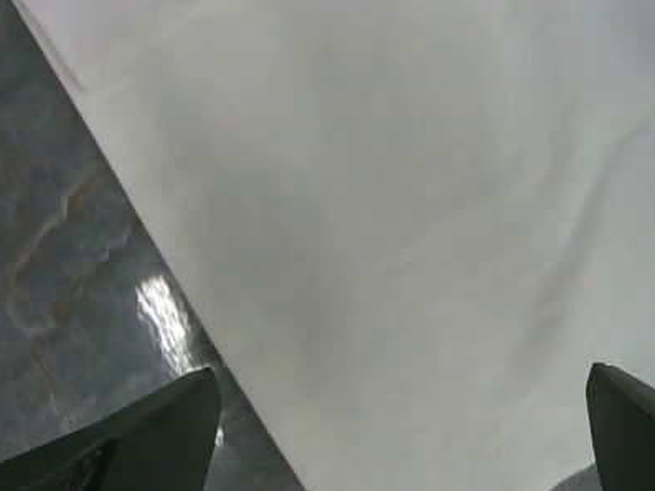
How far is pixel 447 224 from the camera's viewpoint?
258 millimetres

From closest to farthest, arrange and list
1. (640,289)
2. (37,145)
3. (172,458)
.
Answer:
(172,458)
(37,145)
(640,289)

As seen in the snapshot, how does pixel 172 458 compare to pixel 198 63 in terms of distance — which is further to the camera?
pixel 198 63

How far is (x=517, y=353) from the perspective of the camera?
0.26 metres

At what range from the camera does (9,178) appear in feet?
0.81

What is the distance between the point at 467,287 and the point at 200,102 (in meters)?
0.12

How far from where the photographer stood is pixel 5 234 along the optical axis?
0.25m

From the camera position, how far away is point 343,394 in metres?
0.26

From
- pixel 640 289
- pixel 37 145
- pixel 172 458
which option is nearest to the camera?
pixel 172 458

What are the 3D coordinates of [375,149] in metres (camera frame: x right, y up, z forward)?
(0.019, 0.037, 0.254)

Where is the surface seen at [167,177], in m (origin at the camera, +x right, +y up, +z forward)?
(-0.058, 0.025, 0.249)

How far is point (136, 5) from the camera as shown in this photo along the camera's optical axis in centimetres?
24.6

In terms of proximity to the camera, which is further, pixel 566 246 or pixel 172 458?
pixel 566 246

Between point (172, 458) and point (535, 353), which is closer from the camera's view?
point (172, 458)

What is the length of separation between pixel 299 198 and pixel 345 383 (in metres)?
0.08

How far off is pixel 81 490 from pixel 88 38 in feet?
0.64

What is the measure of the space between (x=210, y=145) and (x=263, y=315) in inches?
2.62

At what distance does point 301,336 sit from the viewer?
256 mm

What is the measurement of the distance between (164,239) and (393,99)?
0.334ft

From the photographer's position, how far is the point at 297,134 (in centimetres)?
25.2

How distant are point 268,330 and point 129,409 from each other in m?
0.14

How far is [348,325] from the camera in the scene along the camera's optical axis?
0.845 feet

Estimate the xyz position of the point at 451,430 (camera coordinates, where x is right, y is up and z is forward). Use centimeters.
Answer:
(5.2, -7.8, 26.4)
